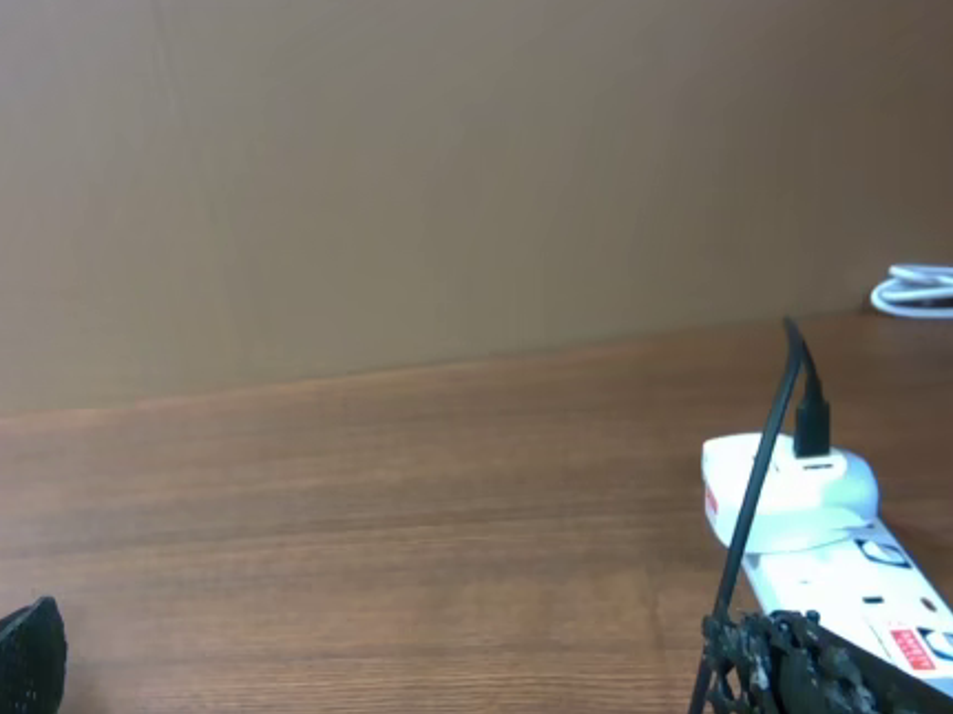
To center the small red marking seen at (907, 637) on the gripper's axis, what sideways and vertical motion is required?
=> 0.185 m to the right, 0.127 m down
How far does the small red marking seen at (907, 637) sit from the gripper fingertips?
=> 0.260 m
